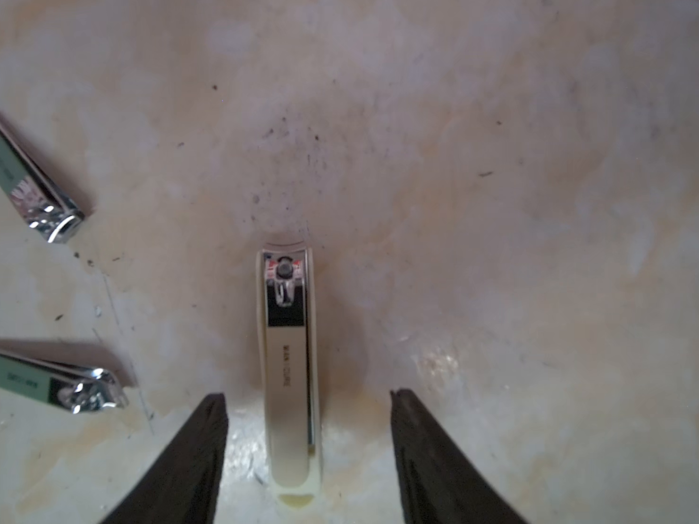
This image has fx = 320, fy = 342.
what's the forward distance to the green clipper @ [21, 171] from the fingertips along the approach axis
Roughly is fine.

47 millimeters ahead.

Looking through the gripper camera, what's the vertical distance between the gripper's aim line and the green clipper @ [21, 171]? Roughly is fine.

Jog 58 millimeters up.

